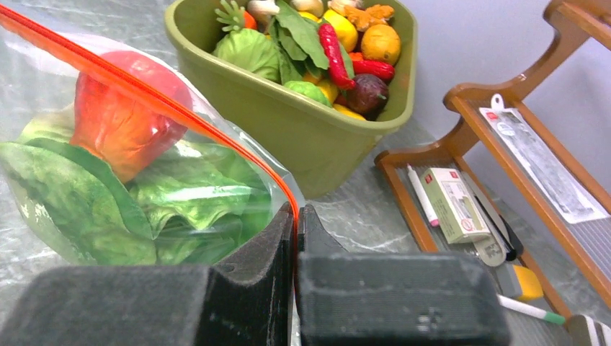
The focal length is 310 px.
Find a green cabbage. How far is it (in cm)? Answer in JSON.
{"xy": [247, 50], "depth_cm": 39.6}
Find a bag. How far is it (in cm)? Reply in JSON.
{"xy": [147, 185], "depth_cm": 15.0}
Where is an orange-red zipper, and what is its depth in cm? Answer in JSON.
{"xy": [126, 84], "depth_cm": 14.2}
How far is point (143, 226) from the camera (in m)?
0.146
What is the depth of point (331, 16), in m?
0.519
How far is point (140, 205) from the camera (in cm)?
14.7
